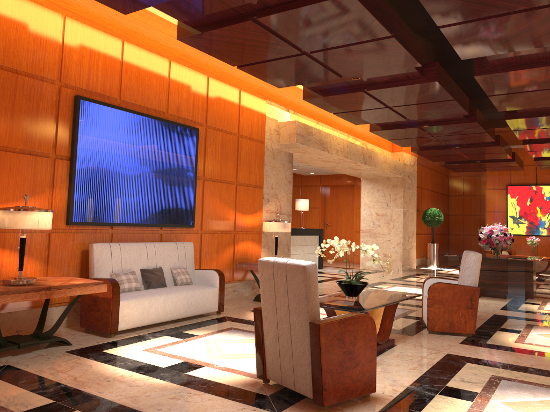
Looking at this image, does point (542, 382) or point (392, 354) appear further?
point (392, 354)

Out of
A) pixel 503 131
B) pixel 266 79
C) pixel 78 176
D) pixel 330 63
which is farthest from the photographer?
pixel 503 131

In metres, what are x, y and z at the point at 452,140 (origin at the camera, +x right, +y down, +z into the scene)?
(4.07, -1.07, 10.90)

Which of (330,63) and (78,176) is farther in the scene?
(330,63)

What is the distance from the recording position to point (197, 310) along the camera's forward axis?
5868mm

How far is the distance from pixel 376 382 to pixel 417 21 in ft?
17.2

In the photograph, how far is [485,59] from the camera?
6.33 meters

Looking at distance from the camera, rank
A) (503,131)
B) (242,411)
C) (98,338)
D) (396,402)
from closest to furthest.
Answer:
1. (242,411)
2. (396,402)
3. (98,338)
4. (503,131)

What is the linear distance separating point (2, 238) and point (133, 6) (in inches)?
103

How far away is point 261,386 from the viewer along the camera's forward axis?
354 centimetres

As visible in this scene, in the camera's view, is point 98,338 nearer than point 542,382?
No

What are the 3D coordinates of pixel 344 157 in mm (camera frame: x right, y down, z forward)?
(1528, -654, 10534)

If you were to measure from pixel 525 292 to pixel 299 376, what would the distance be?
23.7ft

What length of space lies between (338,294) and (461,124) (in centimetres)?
571

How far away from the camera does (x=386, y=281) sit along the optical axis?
36.0 feet

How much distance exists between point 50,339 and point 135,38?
148 inches

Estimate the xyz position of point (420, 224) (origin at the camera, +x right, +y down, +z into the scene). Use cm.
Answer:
(503, 129, 1640)

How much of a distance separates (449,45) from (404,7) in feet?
5.40

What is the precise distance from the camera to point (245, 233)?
800cm

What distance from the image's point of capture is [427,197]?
17.2 metres

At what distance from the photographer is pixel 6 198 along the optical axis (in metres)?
4.70

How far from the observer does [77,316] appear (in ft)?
17.6

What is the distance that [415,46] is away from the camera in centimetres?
585
